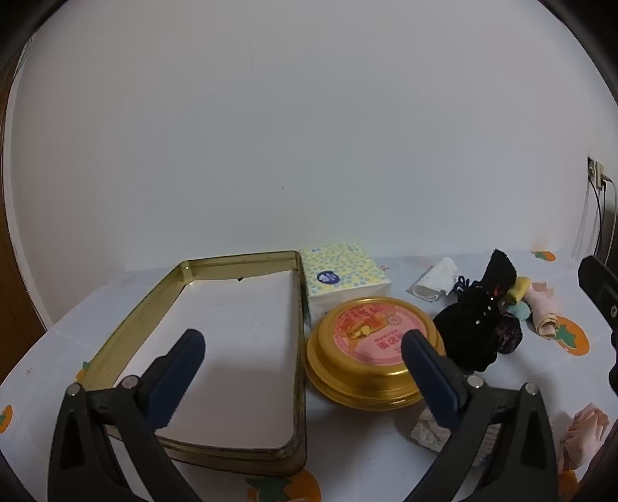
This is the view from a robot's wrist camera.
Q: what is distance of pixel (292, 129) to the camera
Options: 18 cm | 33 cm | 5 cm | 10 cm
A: 33 cm
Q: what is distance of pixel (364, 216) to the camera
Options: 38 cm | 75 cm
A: 38 cm
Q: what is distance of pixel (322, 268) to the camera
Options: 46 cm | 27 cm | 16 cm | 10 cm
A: 27 cm
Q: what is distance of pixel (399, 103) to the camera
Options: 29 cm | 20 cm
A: 29 cm
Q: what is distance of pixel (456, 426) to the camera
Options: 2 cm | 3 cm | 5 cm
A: 5 cm
